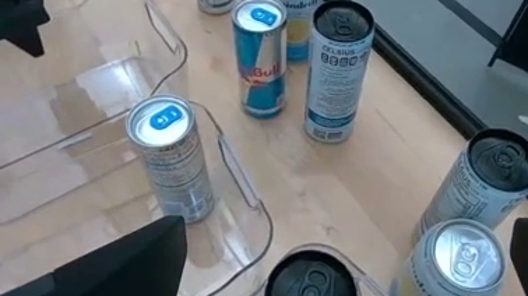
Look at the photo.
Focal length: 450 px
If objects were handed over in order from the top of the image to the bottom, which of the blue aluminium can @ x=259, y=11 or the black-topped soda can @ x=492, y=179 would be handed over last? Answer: the black-topped soda can
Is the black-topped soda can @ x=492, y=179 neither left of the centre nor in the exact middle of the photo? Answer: yes
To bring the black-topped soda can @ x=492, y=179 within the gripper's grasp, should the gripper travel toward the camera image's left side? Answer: no
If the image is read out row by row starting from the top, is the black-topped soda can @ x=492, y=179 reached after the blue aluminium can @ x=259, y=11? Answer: yes
